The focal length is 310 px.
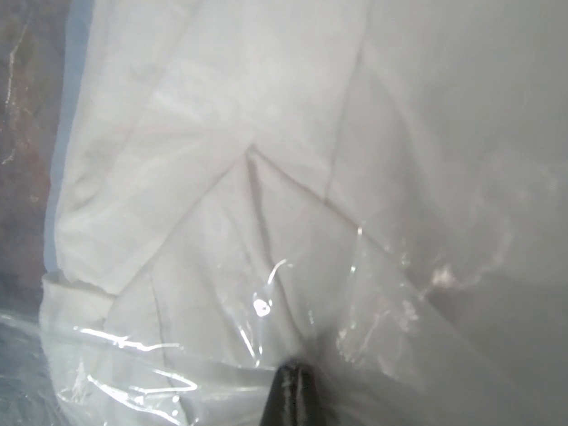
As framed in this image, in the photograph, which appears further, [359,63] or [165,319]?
[165,319]

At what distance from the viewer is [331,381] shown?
9.9 cm

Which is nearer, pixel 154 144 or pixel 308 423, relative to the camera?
pixel 308 423

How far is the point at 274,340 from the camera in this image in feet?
0.329

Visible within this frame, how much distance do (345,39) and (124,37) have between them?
0.240 feet

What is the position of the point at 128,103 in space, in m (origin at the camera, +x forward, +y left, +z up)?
(0.099, 0.050, 0.033)

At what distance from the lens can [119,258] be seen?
0.347ft

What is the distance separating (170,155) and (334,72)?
5.2 centimetres

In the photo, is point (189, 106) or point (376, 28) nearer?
point (376, 28)

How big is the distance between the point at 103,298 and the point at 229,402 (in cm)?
5.6

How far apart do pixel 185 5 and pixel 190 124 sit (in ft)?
0.105

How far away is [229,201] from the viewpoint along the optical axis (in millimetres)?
85

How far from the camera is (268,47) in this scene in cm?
7.4

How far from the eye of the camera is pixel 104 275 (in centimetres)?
11.0

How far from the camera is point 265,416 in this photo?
0.074 metres

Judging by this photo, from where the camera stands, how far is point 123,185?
99 mm

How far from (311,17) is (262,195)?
0.042m

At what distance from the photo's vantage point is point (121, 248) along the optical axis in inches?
4.12

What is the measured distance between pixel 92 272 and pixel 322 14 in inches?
4.25

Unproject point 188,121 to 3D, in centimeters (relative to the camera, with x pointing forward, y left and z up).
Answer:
(8.8, 2.7, 2.5)

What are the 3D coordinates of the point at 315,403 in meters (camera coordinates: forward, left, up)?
(0.077, -0.008, -0.044)
